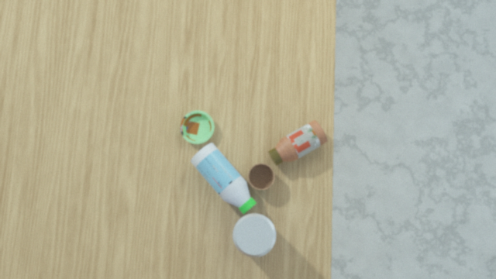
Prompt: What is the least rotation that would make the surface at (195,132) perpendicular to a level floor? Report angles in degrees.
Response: 90

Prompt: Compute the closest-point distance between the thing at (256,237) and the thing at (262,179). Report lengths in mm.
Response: 43

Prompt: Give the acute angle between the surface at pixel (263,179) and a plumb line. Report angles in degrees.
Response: 90

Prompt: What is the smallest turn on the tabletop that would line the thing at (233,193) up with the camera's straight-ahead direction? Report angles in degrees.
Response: 41

